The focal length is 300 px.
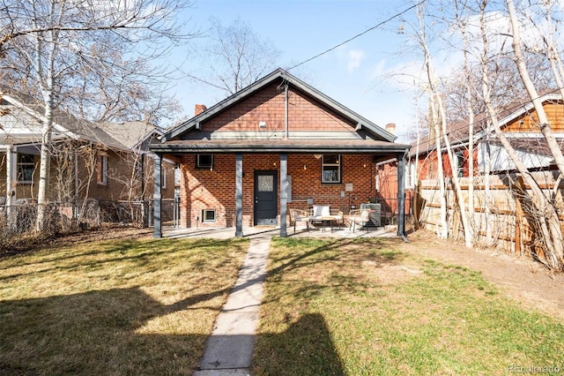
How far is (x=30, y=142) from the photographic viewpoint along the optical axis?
11.9m

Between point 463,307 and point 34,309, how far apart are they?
20.8ft

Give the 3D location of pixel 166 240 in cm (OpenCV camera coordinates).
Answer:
(-356, 162, 920)

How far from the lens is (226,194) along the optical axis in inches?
481

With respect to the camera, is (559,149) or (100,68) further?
(100,68)

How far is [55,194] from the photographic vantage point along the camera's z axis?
1324cm

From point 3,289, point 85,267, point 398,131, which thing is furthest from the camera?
point 398,131

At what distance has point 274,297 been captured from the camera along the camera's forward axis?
4.92 m

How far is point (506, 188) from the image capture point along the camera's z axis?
7.39 meters

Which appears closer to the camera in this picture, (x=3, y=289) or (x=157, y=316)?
(x=157, y=316)

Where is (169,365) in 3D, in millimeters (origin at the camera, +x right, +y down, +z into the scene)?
(-1160, 1834, 3074)

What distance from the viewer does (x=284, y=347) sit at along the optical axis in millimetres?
3436

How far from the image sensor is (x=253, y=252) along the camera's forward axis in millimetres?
7836

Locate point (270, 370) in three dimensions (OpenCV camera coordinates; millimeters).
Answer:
(-112, 1855, 3035)

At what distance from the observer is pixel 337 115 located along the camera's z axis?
1187 cm

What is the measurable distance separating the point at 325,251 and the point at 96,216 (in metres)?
9.17

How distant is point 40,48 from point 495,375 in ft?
41.1

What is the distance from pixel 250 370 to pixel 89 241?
8090 mm

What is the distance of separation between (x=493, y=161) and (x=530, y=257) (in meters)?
9.24

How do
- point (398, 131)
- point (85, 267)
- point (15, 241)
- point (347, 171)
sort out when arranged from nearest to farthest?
point (85, 267) < point (15, 241) < point (347, 171) < point (398, 131)

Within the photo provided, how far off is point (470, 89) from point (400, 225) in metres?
4.48

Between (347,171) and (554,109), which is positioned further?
(554,109)

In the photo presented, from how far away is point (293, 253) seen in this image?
301 inches
